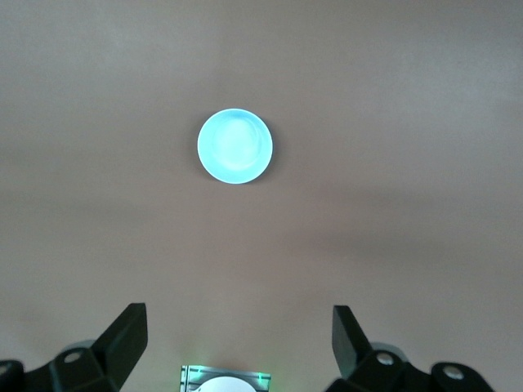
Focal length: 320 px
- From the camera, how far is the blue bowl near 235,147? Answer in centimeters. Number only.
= 54.5
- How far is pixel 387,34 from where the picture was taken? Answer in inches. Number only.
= 19.6
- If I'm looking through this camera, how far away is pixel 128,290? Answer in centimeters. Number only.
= 62.6
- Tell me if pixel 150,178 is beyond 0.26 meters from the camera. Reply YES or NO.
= YES.
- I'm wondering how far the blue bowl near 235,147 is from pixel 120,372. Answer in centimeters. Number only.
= 45.0
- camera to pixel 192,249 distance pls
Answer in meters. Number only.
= 0.602
